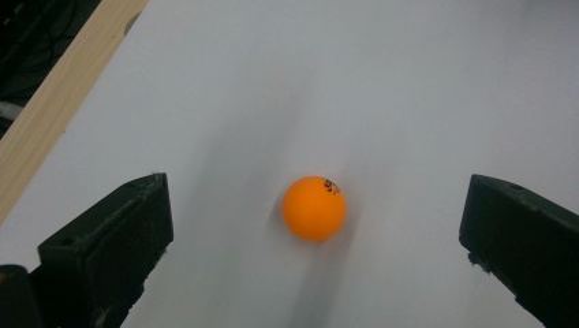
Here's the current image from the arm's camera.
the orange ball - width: 3.8 cm
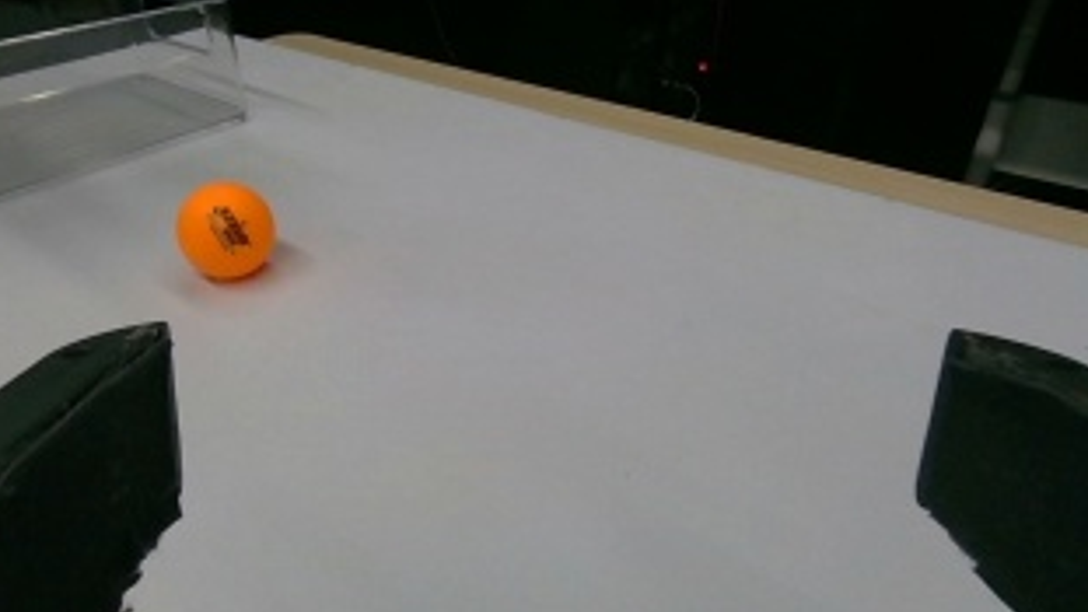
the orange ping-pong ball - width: 3.9 cm
